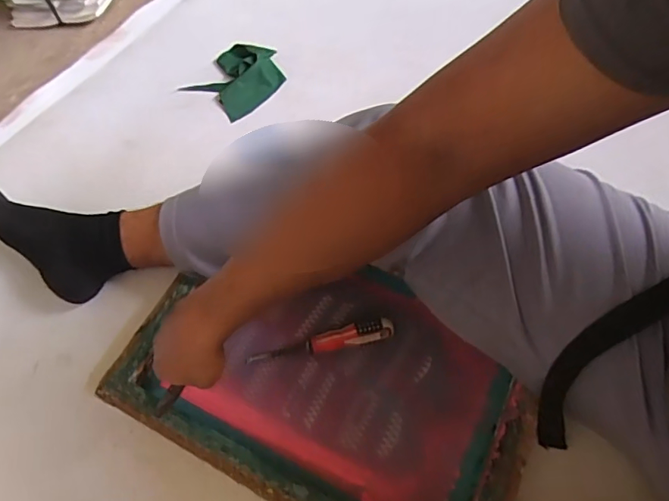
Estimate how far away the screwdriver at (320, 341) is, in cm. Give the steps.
Edge pixels: (248, 357), (394, 327)
Physical size parallel to the image plane ≈ 18.9 cm
Apparent size = √((394 − 248)² + (357 − 327)²) = 149 px
Focal length ≈ 490 px
Distance from the camera = focal length × physical size / apparent size = 490 × 18.9 / 149 = 62.2 cm
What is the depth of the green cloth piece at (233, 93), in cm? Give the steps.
Edge pixels: (180, 90), (286, 79)
Physical size parallel to the image plane ≈ 19.4 cm
Apparent size = √((286 − 180)² + (90 − 79)²) = 107 px
Distance from the camera = focal length × physical size / apparent size = 490 × 19.4 / 107 = 88.8 cm
